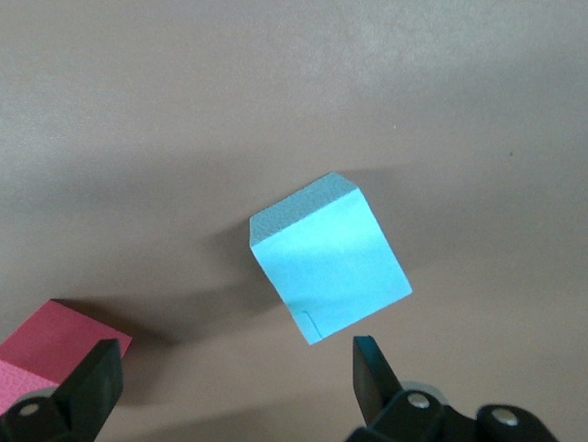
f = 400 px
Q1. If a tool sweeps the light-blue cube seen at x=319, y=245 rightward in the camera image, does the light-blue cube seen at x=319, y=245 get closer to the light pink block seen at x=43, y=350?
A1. no

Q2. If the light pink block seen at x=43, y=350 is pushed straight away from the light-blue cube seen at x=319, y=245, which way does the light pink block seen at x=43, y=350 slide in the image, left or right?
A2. left

